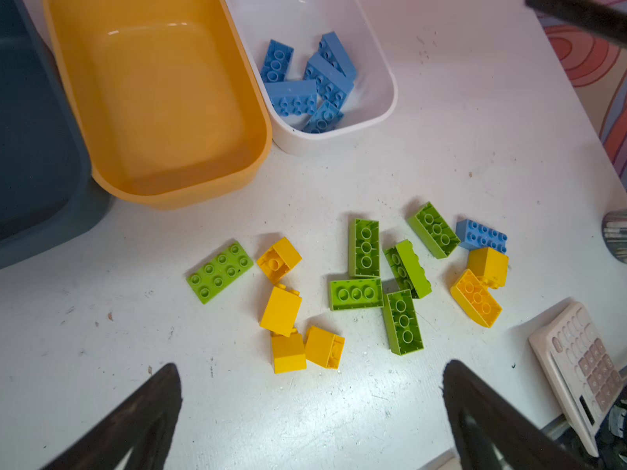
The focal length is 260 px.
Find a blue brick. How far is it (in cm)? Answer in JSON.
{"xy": [477, 237], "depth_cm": 35.0}
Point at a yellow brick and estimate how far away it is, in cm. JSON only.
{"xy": [325, 345], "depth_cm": 27.3}
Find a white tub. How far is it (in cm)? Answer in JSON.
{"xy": [291, 22], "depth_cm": 37.7}
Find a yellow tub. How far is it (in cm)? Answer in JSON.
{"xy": [166, 100], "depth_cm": 31.1}
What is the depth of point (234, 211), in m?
0.306
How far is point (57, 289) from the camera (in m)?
0.252
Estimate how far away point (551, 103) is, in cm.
47.6
